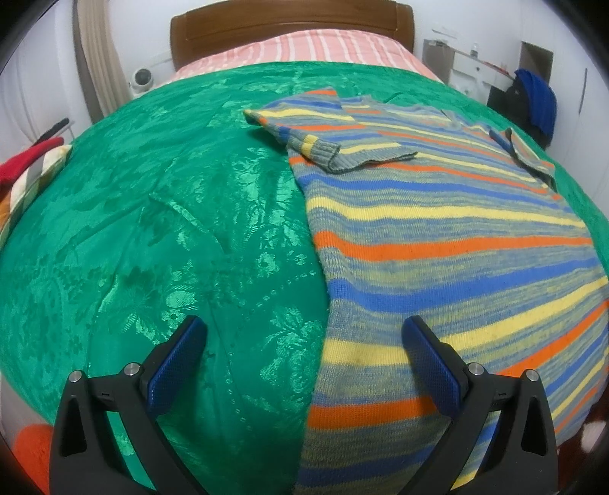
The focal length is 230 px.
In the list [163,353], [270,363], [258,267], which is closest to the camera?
[163,353]

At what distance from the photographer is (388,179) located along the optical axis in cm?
15.2

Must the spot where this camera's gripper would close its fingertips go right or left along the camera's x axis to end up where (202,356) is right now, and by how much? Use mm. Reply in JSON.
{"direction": "left", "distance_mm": 46}

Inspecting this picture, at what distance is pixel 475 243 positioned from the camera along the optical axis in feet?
0.385

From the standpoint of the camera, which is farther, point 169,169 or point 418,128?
point 418,128

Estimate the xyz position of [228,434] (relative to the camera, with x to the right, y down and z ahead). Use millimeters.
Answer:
(-31, 76, 72)

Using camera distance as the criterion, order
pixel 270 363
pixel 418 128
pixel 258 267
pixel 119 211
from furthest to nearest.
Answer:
pixel 418 128 > pixel 119 211 > pixel 258 267 > pixel 270 363

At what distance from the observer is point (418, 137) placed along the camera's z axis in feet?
0.701

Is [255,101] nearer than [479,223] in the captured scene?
No

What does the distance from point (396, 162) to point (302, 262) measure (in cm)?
11.3

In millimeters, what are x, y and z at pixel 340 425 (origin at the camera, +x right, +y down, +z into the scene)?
(14, 67, 71)

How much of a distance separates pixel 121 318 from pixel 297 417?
0.355 ft

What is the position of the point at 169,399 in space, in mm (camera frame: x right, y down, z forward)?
(-47, 53, 61)

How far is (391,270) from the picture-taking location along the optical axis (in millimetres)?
112

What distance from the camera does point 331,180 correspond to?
150mm

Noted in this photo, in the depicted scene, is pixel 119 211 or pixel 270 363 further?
pixel 119 211

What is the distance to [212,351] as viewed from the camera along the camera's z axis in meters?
0.095

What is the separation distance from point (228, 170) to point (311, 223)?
9.6 centimetres

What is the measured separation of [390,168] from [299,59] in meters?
1.254

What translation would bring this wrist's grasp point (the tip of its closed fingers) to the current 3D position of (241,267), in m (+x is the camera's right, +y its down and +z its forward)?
(-0.032, -0.026, -0.009)

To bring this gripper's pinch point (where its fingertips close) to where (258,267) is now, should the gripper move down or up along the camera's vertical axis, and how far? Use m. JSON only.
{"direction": "up", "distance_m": 0.026}

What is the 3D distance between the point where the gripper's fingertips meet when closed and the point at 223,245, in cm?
5.9

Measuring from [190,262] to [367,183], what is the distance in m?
0.122

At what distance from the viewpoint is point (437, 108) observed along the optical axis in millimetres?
340

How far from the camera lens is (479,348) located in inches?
3.22

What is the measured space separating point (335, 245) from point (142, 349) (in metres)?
0.114

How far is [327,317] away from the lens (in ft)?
0.342
